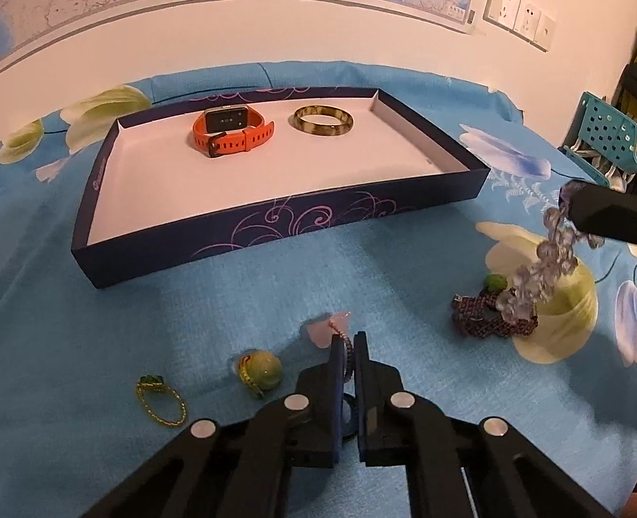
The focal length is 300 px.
How far apart are the green bead pendant at (265,368) and the blue floral cloth at (196,302) in real space, point to point?
(A) 2 cm (B) 1 cm (C) 3 cm (D) 5 cm

D

Is the spot at pixel (231,178) less than 9 cm out from the lens?
(A) Yes (B) No

B

From where this photo was taken, how far away is the small green bead at (495,283)?
(A) 4 cm (B) 33 cm (C) 16 cm (D) 8 cm

C

Of the two, the blue floral cloth at (196,302) and the green bead pendant at (265,368), which is closest to the camera?
(A) the blue floral cloth (B) the green bead pendant

B

Is the spot at pixel (522,131) in front of the dark blue tray at (265,224), as seen from the camera?
(A) Yes (B) No

B

does the spot at pixel (175,83) sit closer to the lens than the spot at pixel (569,312) does
(A) Yes (B) No

B

